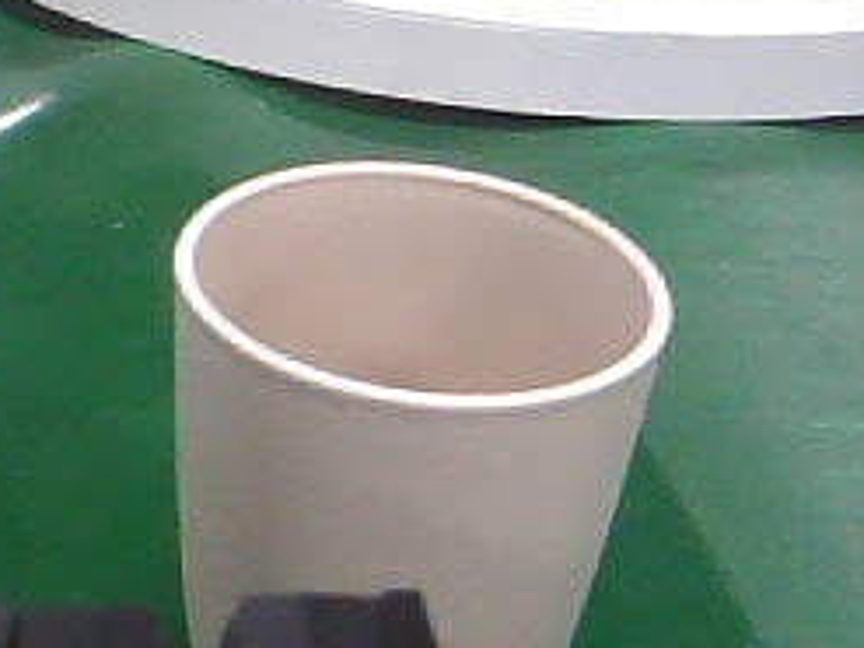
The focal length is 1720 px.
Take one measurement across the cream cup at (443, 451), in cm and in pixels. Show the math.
Actual size ≈ 7.4 cm
Endpoints: (176, 367), (617, 506)
Size in the image = sqrt((617 - 176)^2 + (506 - 367)^2) = 462 px
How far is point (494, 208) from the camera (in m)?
0.30
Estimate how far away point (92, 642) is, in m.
0.11
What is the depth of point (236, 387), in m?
0.26
